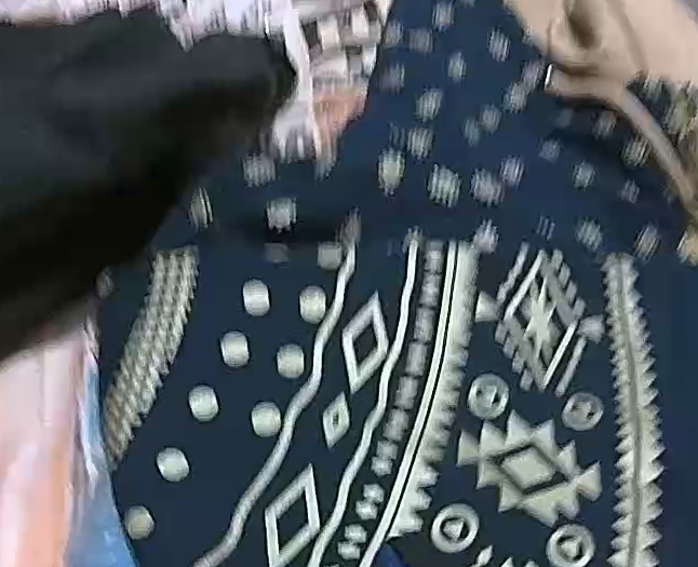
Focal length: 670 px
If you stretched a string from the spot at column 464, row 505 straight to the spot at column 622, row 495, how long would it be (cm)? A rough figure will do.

About 5 cm, straight-line.

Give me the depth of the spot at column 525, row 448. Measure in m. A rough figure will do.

Somewhere near 0.17 m.

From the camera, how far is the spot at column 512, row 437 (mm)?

Somewhere near 177 mm.

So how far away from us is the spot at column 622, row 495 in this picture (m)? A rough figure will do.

Roughly 0.16 m.

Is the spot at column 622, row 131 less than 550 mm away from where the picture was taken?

Yes

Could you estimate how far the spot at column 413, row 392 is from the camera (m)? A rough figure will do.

0.19 m, roughly.

